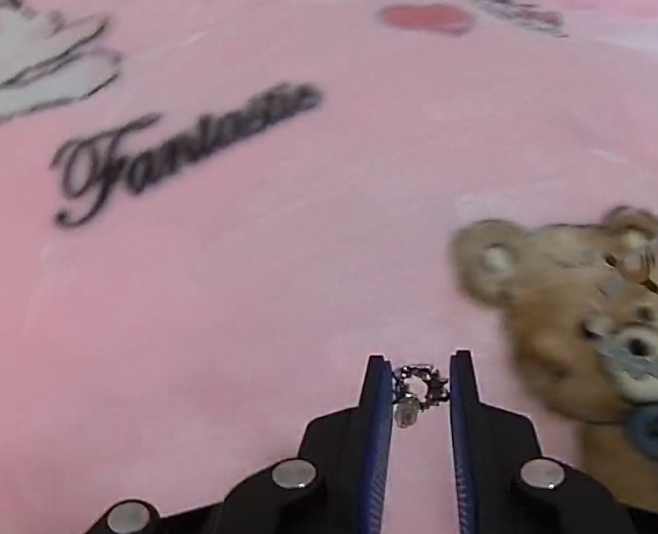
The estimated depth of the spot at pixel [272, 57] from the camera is 338mm.
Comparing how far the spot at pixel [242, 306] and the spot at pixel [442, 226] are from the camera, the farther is the spot at pixel [442, 226].
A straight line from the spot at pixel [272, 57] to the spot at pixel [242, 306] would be 195mm long.
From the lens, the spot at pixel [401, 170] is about 280mm away.
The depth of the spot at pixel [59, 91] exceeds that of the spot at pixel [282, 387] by 90mm.
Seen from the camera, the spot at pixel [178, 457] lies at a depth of 177mm.
